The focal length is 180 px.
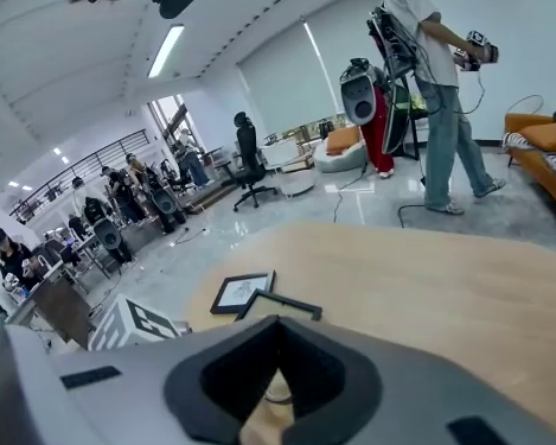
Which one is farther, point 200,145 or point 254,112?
point 200,145

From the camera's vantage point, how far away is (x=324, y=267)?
0.391 meters

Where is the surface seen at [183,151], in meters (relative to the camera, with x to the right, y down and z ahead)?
(-2.218, -1.682, 3.810)

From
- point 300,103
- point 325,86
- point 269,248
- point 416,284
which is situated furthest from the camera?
point 300,103

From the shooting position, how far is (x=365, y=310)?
0.266 metres

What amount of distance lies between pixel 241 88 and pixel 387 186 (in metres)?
3.455

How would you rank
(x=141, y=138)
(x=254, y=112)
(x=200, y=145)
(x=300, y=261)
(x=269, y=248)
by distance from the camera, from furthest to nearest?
(x=141, y=138), (x=200, y=145), (x=254, y=112), (x=269, y=248), (x=300, y=261)

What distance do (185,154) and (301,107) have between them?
110.23 inches

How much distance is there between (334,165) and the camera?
2306 millimetres

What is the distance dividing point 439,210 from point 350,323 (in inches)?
47.39

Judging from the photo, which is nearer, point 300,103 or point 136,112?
point 300,103

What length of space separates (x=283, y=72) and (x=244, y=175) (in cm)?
222.6

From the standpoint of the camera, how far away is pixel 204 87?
3.506 metres

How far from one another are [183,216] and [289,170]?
7.065ft

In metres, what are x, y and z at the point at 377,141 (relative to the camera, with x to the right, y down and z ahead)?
(0.947, -0.783, 1.512)

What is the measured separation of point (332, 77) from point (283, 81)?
2.950ft

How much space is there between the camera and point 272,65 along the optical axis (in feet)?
8.951

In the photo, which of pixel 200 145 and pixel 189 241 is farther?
pixel 200 145

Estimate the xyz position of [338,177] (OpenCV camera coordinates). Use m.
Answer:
(0.753, -0.569, 2.149)

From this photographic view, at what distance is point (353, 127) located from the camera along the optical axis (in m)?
2.318

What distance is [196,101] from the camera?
3.837m

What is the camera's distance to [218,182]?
4045mm

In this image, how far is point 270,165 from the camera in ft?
6.346
